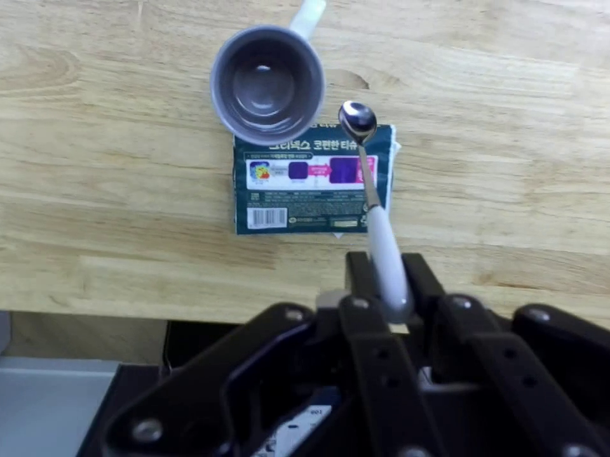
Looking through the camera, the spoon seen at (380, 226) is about 17.4 centimeters away.
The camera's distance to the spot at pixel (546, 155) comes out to 51.5 centimeters.
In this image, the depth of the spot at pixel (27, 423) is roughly 103.5 centimeters.
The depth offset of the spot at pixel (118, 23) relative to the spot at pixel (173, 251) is -7.5 centimeters.
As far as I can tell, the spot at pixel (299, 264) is 52.5 centimeters from the camera.
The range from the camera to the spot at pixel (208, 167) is 47.9 centimeters.
